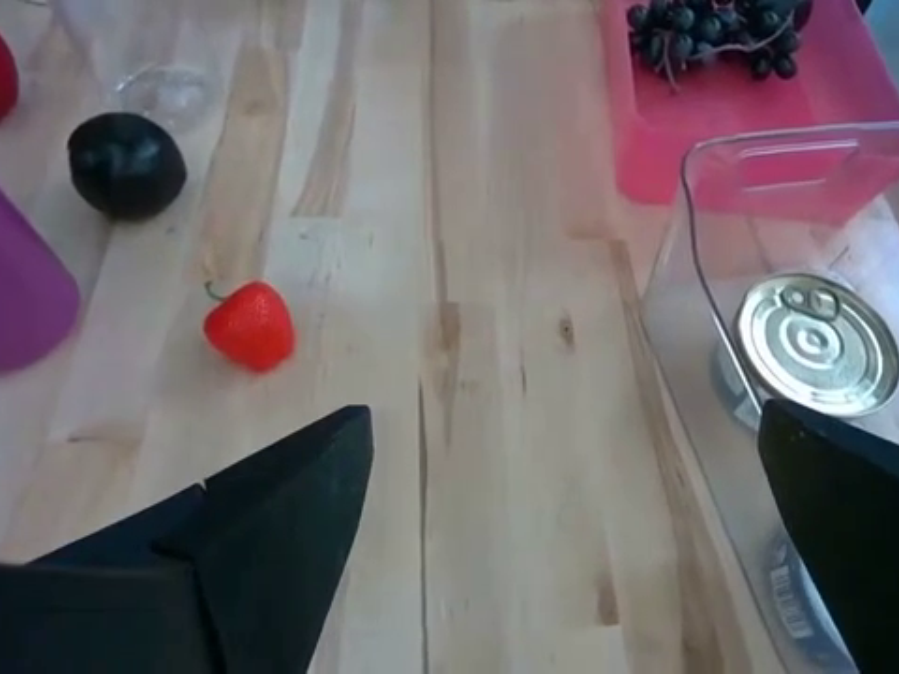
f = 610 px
The gripper must shift which way to line up with the tin can seen at x=815, y=345, left or right?
a. right
b. left
-> a
What's the remaining forward stroke to the tin can seen at x=815, y=345?
a. 4.4cm
b. 2.1cm
c. 19.3cm
d. 9.3cm
-> c
